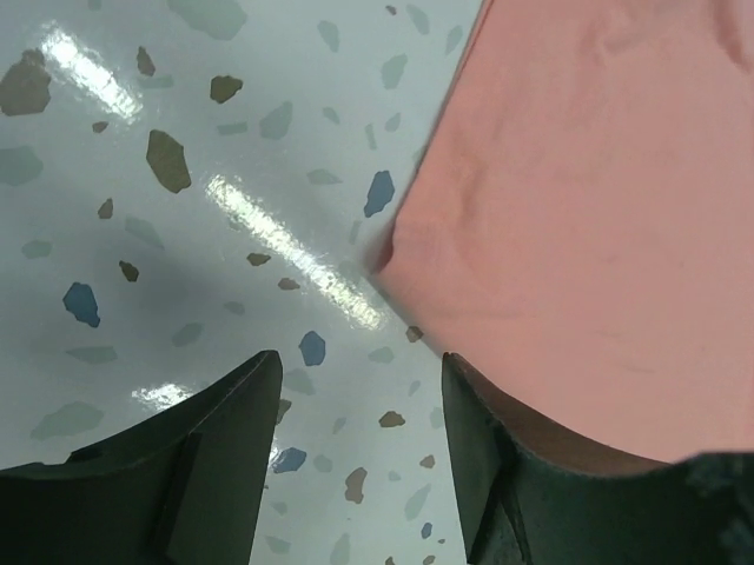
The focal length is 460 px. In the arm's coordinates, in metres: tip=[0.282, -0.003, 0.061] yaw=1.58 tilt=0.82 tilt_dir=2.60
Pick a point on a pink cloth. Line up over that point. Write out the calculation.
Pink cloth: pixel (574, 234)
Spot straight below the gripper: (301, 324)
Gap right in the image: about 0.170 m
Gap up in the image: about 0.033 m
Image right, in the arm's axes = (cos(yaw), sin(yaw)) = (cos(1.58), sin(1.58)) = (-0.009, 1.000)
Image up, in the arm's axes = (-sin(yaw), cos(yaw)) = (-1.000, -0.009)
Move = gap right * image right + gap up * image up = 0.170 * (-0.009, 1.000) + 0.033 * (-1.000, -0.009) = (-0.035, 0.170) m
New position = tip + move = (0.282, -0.003) + (-0.035, 0.170) = (0.247, 0.167) m
Distance to move = sqrt((-0.035)^2 + 0.170^2) = 0.174 m
Already lined up (within 0.02 m)? 0.174 >= 0.02, so no
